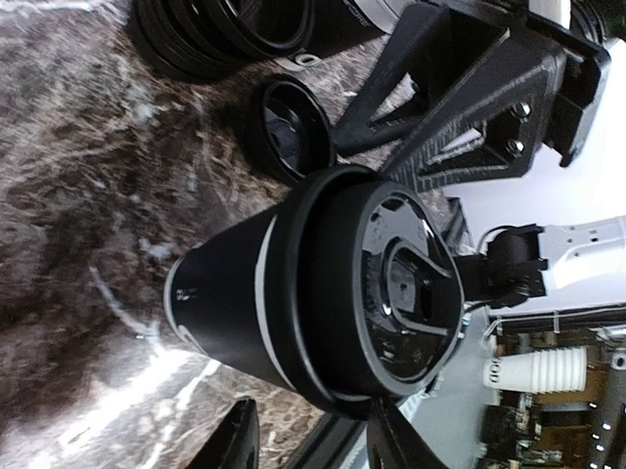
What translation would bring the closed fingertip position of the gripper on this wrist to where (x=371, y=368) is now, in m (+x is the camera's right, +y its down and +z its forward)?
(0.014, -0.021, -0.014)

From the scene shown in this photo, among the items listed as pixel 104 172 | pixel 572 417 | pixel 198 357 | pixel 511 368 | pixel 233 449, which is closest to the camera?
pixel 233 449

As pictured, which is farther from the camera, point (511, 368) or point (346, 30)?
point (511, 368)

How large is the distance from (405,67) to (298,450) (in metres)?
0.249

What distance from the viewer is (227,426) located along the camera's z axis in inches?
2.95

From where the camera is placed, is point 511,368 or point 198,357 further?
point 511,368

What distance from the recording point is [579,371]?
17.47 inches

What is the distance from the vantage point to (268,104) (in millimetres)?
231

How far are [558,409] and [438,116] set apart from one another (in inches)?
189.50

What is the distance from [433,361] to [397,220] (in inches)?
1.92

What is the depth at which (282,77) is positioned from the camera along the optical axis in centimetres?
22.4

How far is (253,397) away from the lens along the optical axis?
194 millimetres

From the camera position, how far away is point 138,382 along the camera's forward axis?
0.473 ft

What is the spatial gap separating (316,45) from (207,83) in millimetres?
98

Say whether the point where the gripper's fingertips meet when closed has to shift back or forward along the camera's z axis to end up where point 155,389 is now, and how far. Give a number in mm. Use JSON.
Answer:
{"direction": "forward", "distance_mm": 57}

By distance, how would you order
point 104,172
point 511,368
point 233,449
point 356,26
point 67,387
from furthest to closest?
point 511,368, point 356,26, point 104,172, point 67,387, point 233,449

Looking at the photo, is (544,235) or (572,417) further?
(572,417)

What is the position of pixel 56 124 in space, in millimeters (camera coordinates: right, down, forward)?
(-124, -55, 129)

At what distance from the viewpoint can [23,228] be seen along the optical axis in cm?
11.5

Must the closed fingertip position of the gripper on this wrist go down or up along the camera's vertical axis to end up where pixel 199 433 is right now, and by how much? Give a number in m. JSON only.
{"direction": "down", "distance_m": 0.058}

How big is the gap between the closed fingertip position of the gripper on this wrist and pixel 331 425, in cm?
17.9

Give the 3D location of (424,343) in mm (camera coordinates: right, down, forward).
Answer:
(40, 35, 102)

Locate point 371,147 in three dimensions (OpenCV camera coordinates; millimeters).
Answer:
(30, -41, 148)

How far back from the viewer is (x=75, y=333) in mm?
126

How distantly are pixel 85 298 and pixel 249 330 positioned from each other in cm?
9.5

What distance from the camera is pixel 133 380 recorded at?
142mm

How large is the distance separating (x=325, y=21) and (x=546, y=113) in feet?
0.544
